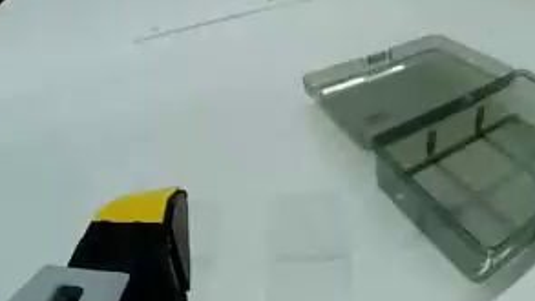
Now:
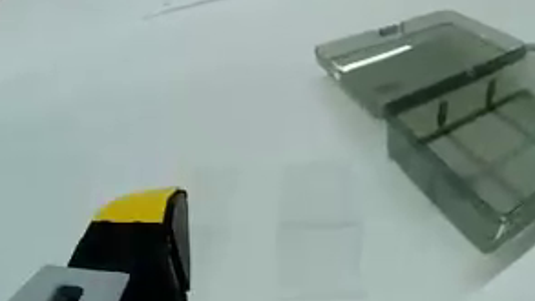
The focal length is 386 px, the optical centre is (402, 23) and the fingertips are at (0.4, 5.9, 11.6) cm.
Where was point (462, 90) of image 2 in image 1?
[451, 118]
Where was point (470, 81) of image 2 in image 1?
[459, 109]
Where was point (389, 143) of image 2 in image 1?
[378, 174]
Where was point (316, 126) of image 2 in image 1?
[305, 157]
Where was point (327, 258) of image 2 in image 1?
[318, 290]
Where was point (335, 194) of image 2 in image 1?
[324, 225]
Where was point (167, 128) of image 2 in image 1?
[158, 153]
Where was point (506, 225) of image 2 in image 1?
[494, 257]
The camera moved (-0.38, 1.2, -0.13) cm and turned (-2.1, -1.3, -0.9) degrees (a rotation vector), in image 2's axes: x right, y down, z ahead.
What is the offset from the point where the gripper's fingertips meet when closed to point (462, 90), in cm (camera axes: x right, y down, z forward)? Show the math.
Same point in image 1: (451, 118)
Lens distortion: too large to triangulate
Estimated depth ~ 29.6 cm
Right of the camera ~ 4.8 cm
Down from the camera ~ 5.2 cm
Offset = (right, down, depth) - fingertips = (4.8, 5.2, 29.6) - (0.4, 5.9, 11.6) = (4.4, -0.7, 18.0) cm
Between the fingers? no
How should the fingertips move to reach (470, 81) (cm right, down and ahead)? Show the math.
Same point in image 1: (459, 109)
Lens distortion: too large to triangulate
Estimated depth ~ 29.8 cm
Right of the camera ~ 5.4 cm
Down from the camera ~ 4.5 cm
Offset = (right, down, depth) - fingertips = (5.4, 4.5, 29.8) - (0.4, 5.9, 11.6) = (5.0, -1.4, 18.2) cm
Between the fingers? no
